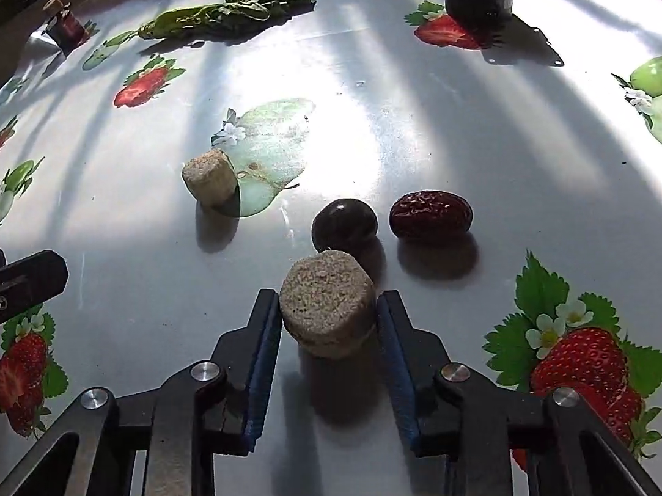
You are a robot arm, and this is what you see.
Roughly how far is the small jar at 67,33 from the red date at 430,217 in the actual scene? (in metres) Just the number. 0.652
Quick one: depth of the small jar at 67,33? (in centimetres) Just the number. 47.6
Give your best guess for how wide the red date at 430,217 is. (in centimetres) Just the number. 2.0
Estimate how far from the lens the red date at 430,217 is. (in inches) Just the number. 5.3
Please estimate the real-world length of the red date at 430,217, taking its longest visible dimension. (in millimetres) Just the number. 32
